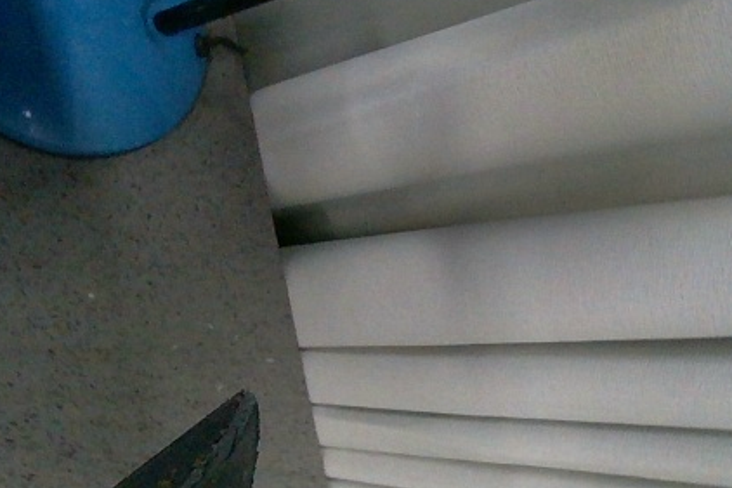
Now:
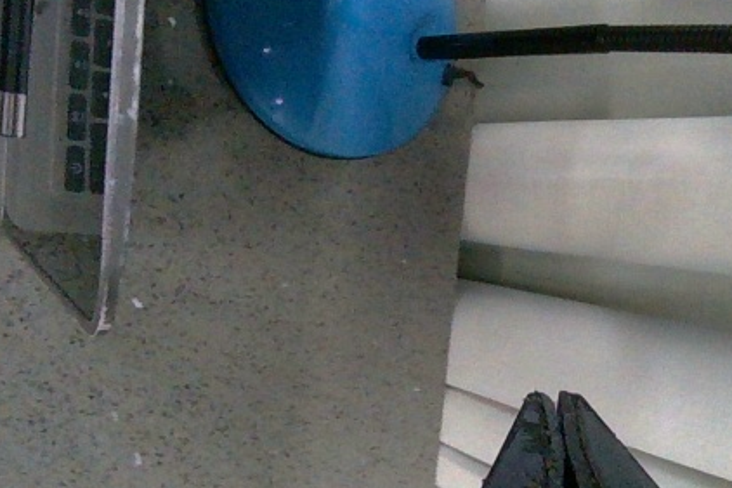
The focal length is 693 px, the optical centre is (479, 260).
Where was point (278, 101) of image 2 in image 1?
[25, 113]
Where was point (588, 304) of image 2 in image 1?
[405, 230]
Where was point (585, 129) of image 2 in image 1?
[351, 65]
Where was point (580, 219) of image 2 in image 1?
[370, 152]
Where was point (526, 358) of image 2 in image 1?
[361, 297]
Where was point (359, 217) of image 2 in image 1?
[153, 209]
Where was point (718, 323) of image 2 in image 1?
[519, 210]
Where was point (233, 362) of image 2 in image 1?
[58, 385]
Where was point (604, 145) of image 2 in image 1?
[370, 74]
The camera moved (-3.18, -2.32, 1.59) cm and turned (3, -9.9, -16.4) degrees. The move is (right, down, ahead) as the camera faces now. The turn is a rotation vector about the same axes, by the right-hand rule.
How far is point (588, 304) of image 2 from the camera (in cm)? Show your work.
In image 1: (405, 230)
Lens distortion: small
Without the rotation = (405, 230) rotated by (-3, 9.9, 16.4) degrees = (530, 263)
Parallax in x = 530 − 588 = -58 px
Pixels from centre = 530 − 479 = 51 px
Depth = (focal length × move right − pixels from centre × move ahead) / parallax = (693 × (-3.18) − 51 × 1.59) / (-58) = (-2203.74 − 81.09) / (-58) = -2284.83 / (-58) = 39.4 cm
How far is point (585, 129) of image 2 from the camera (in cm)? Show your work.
In image 1: (351, 65)
Lens distortion: small
Without the rotation = (351, 65) rotated by (-3, 9.9, 16.4) degrees = (525, 94)
Parallax in x = 525 − 585 = -60 px
Pixels from centre = 525 − 479 = 46 px
Depth = (focal length × move right − pixels from centre × move ahead) / parallax = (693 × (-3.18) − 46 × 1.59) / (-60) = (-2203.74 − 73.14) / (-60) = -2276.88 / (-60) = 37.9 cm
